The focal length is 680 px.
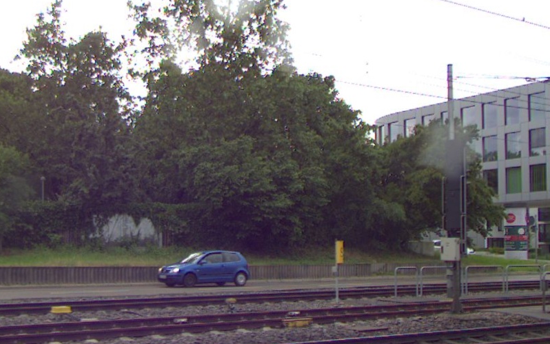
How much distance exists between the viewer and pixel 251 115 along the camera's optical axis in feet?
148

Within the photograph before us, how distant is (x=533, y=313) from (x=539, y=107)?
2550 inches

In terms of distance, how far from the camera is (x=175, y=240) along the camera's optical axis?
112 feet

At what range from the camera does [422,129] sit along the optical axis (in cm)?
4210

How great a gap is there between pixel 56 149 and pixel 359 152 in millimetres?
17509

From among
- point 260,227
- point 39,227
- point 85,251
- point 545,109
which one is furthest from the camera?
point 545,109

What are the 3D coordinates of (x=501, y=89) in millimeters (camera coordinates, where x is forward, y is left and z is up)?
(80127, -23296, 8095)

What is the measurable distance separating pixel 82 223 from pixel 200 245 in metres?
6.02

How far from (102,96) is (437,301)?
21439 millimetres

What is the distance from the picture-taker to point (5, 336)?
33.5ft

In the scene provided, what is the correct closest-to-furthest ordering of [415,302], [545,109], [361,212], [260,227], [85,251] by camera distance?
[415,302] < [85,251] < [260,227] < [361,212] < [545,109]

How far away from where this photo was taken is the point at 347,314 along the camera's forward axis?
15307 millimetres

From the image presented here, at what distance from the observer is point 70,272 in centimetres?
2601

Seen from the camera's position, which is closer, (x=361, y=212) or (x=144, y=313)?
(x=144, y=313)

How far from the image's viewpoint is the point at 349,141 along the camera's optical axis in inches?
1528

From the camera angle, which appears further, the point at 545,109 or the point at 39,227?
the point at 545,109

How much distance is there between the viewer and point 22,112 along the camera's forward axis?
36183 mm

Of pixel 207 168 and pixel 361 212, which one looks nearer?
pixel 207 168

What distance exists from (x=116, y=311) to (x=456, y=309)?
7299 millimetres

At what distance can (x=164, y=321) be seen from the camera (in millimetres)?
12191

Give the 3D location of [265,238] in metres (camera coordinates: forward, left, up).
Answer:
(35.84, 0.54, -3.34)

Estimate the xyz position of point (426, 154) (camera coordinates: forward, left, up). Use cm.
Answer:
(3988, -802, 81)

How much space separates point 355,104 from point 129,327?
143 feet
